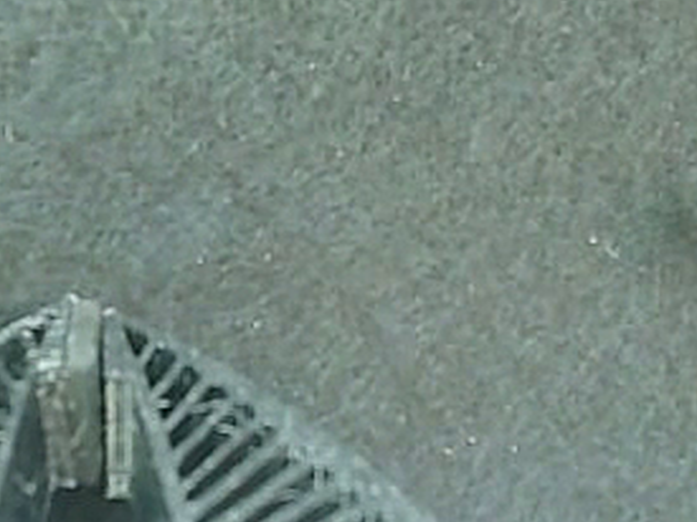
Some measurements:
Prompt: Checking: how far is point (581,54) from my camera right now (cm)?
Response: 16.3 centimetres

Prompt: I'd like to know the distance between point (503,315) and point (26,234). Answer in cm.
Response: 6.5 centimetres

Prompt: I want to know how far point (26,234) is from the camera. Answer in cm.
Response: 14.0 centimetres

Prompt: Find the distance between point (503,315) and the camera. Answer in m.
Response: 0.162 metres

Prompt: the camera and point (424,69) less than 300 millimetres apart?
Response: yep

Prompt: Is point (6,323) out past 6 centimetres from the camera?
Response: yep

